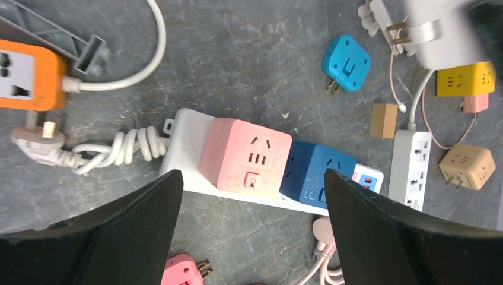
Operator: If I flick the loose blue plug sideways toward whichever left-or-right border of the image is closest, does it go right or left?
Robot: right
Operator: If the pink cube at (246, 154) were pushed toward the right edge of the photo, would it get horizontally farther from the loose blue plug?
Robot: no
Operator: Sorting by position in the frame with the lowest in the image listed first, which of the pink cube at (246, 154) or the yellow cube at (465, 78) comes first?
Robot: the pink cube
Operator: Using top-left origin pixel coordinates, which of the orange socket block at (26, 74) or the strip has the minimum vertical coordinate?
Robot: the orange socket block
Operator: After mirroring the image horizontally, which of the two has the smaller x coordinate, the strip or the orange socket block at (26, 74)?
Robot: the strip
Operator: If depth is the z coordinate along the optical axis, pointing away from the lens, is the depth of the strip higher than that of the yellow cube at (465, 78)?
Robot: no
